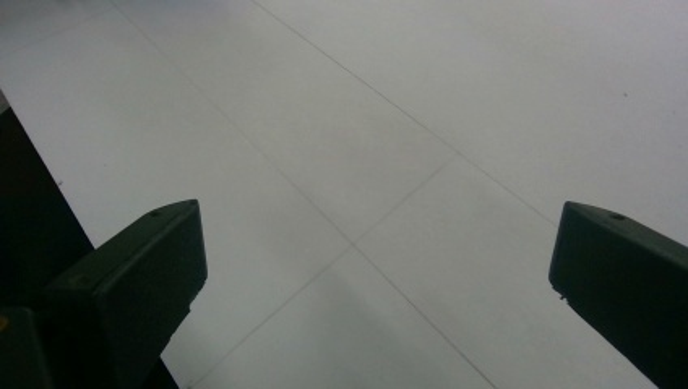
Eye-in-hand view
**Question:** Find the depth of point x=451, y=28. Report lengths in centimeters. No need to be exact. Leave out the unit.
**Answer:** 29

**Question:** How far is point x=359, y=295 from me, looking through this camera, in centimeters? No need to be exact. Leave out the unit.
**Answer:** 19

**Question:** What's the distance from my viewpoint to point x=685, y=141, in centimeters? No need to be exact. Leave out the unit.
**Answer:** 23

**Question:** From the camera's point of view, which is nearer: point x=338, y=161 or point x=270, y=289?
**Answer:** point x=270, y=289

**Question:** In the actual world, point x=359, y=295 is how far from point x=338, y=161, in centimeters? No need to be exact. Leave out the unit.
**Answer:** 9

